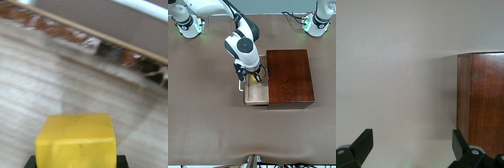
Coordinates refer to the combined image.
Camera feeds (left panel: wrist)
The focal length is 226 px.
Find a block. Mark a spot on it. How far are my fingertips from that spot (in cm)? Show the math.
Where the fingertips would meet: at (77, 165), depth: about 16.4 cm
Block: at (75, 160), depth: about 13.7 cm
Ahead = object depth - fingertip depth = 13.7 - 16.4 = -2.7 cm
Right of the fingertips: about 0.1 cm
Down from the fingertips: about -1.3 cm
Straight-line distance = sqrt(ahead^2 + right^2 + down^2) = sqrt((-2.7)^2 + 0.1^2 + (-1.3)^2) = 3.0 cm
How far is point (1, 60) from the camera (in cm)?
19.1
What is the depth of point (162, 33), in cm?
29.2
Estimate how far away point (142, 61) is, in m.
0.132
